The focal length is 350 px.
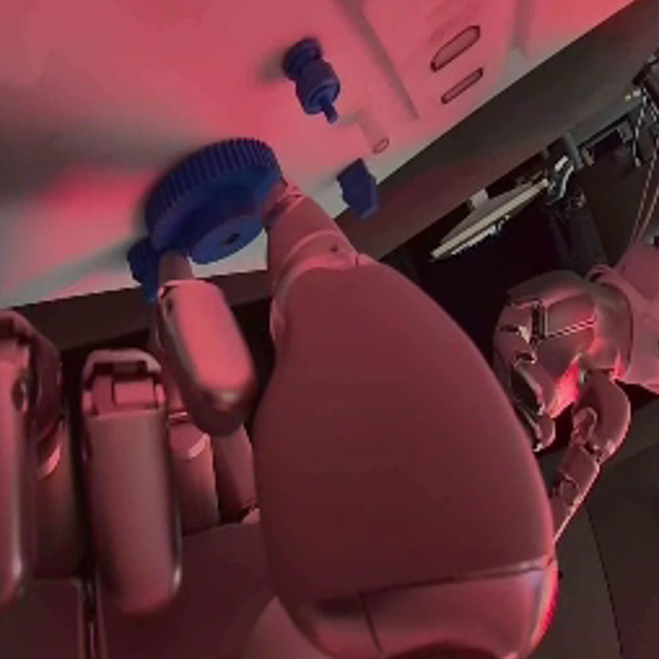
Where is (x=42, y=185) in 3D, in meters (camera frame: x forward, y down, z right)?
(0.077, -0.034, -0.084)

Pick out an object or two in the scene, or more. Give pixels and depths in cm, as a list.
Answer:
- gear (208, 201): 12.3 cm

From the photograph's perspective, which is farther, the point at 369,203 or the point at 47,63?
the point at 369,203

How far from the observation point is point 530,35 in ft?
0.46

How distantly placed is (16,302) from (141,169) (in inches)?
3.33

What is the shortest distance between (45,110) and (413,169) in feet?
0.86

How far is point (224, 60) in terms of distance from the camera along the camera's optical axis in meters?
0.08

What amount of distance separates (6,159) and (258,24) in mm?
74

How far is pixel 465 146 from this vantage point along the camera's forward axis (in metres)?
0.29

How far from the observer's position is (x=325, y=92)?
0.10m

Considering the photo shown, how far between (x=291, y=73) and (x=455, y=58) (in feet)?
0.26

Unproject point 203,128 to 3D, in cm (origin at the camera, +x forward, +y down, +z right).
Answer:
(10.3, -5.4, -4.0)

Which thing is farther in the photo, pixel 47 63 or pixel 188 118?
pixel 188 118

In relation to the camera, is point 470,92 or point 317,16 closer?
point 317,16

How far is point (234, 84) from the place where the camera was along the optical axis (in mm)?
94

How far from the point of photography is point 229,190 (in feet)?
0.41

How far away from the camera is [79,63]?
0.06 m

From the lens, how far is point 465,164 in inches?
14.04
